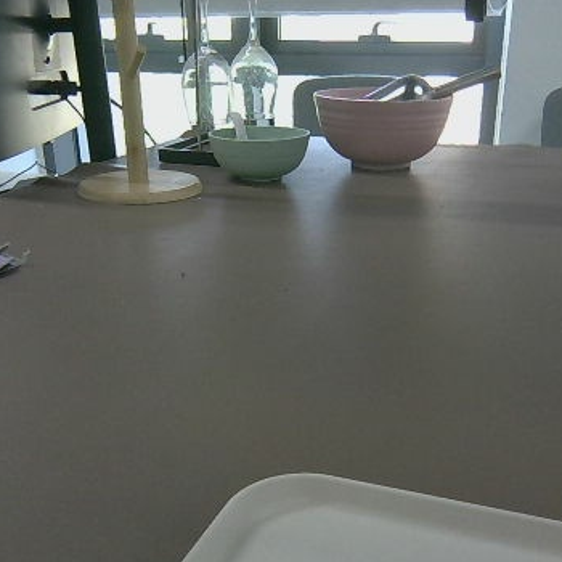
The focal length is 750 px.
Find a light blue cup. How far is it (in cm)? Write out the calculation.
Pixel: (273, 153)
Endpoints: (214, 153), (304, 153)
Size in pixels = 304 - 214 = 90 px
Actual size ≈ 11.5 cm
Distance from the camera = focal length · actual size / size in pixels = 750 · 11.5 / 90 = 95.8 cm
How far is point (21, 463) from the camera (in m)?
0.359
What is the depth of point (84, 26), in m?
1.072
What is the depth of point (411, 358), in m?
0.466
